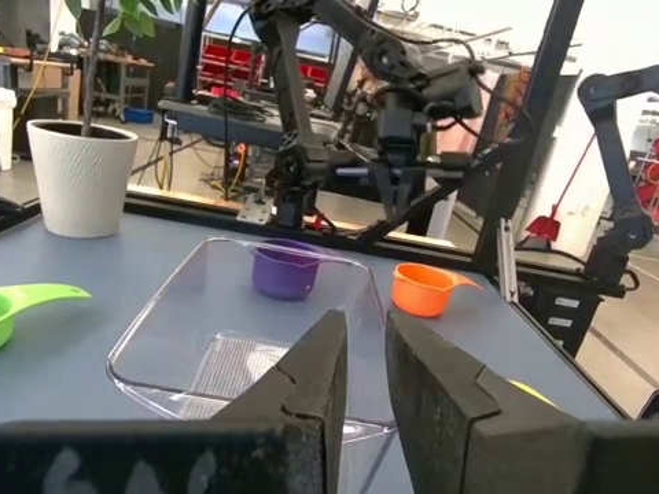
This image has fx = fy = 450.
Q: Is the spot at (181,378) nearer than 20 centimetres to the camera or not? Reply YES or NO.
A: NO.
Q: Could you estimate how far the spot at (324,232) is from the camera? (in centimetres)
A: Approximately 77.8 centimetres.
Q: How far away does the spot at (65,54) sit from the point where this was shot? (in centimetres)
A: Approximately 410.8 centimetres.
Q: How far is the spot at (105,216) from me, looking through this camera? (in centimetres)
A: Approximately 60.7 centimetres.
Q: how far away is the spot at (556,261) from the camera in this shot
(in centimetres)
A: Approximately 91.2 centimetres.
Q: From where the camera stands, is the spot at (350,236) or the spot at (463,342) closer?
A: The spot at (463,342).
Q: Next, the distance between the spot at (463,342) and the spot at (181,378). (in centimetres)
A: Approximately 33.3 centimetres.
